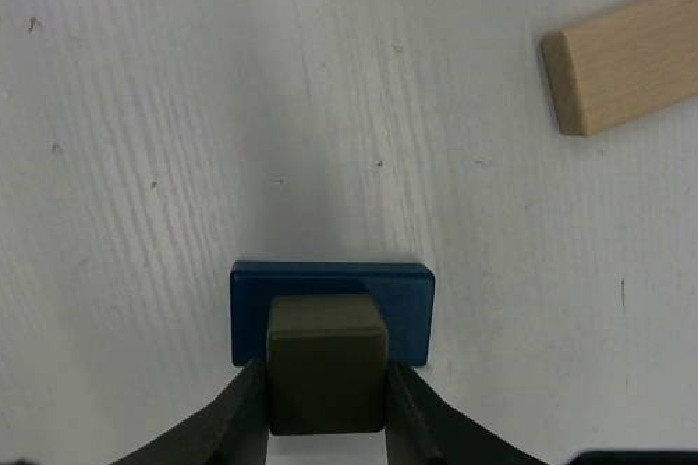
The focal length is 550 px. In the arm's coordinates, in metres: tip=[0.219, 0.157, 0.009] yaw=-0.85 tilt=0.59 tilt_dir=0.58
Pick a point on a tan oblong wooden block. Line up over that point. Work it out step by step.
Tan oblong wooden block: at (691, 39)
Where the gripper would land: (330, 358)
Gap right in the image ≈ 0.097 m
Gap up in the image ≈ 0.083 m
Image right, in the arm's axes = (cos(yaw), sin(yaw)) = (cos(-0.85), sin(-0.85)) = (0.660, -0.751)
Image up, in the arm's axes = (-sin(yaw), cos(yaw)) = (0.751, 0.660)
Move = gap right · image right + gap up · image up = 0.097 · (0.660, -0.751) + 0.083 · (0.751, 0.660) = (0.126, -0.018) m
Goal = tip + move = (0.219, 0.157) + (0.126, -0.018) = (0.345, 0.139) m
Length of the move = √(0.126² + (-0.018)²) = 0.127 m
Lined up already (within 0.02 m)? 0.127 ≥ 0.02, so no
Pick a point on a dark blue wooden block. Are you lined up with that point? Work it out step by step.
Dark blue wooden block: at (400, 287)
Where the gripper would land: (330, 358)
Gap right in the image ≈ 0.021 m
Gap up in the image ≈ 0.016 m
Image right, in the arm's axes = (cos(yaw), sin(yaw)) = (cos(-0.85), sin(-0.85)) = (0.660, -0.751)
Image up, in the arm's axes = (-sin(yaw), cos(yaw)) = (0.751, 0.660)
Move = gap right · image right + gap up · image up = 0.021 · (0.660, -0.751) + 0.016 · (0.751, 0.660) = (0.026, -0.005) m
Goal = tip + move = (0.219, 0.157) + (0.026, -0.005) = (0.245, 0.152) m
Length of the move = √(0.026² + (-0.005)²) = 0.026 m
Lined up (within 0.02 m)? 0.026 ≥ 0.02, so no
